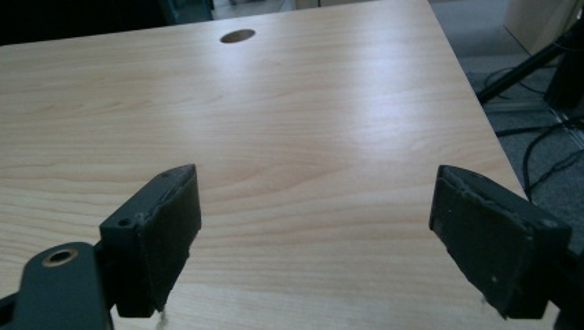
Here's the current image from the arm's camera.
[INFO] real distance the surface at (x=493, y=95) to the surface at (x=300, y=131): 133.3 cm
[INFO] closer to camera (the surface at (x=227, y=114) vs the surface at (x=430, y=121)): the surface at (x=430, y=121)
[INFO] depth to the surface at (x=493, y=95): 123.3 cm
